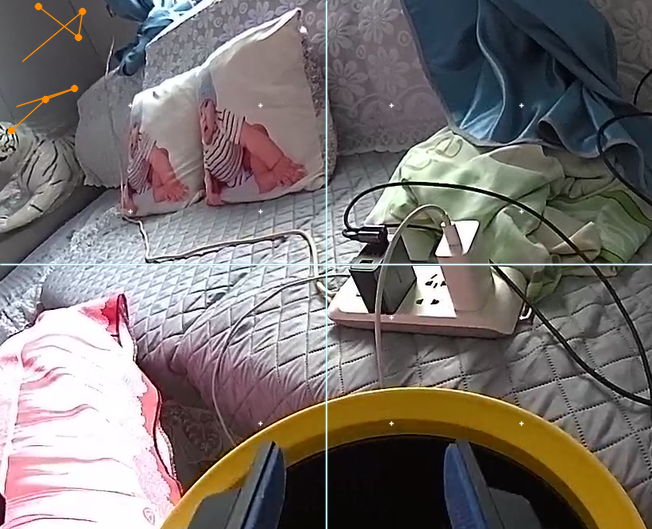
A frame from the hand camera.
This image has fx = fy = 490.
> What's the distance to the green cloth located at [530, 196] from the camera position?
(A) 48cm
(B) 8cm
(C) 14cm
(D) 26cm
A
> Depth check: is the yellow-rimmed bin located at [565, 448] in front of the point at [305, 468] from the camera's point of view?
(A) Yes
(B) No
A
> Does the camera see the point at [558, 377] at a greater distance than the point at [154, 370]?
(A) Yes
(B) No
B
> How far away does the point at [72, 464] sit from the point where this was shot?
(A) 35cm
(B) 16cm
A
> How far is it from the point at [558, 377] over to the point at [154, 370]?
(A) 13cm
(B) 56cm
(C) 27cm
B
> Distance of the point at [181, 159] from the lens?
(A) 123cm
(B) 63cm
A
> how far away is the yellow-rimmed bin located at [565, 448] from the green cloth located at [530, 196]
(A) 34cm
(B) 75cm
A
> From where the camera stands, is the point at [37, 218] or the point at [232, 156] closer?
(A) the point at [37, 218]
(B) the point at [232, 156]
B
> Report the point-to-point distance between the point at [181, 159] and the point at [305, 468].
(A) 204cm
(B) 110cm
B
